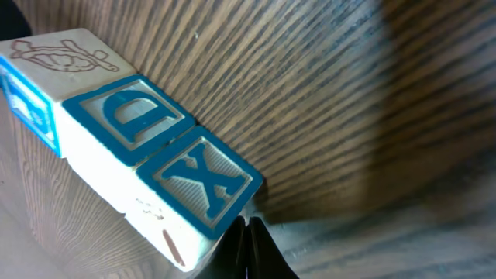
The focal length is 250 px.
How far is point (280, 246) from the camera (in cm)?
10.0
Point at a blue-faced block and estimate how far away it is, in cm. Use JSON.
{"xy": [198, 175], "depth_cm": 7.6}
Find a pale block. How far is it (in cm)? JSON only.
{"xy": [57, 65], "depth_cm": 7.7}
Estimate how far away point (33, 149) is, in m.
0.22
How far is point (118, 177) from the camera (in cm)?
7.4
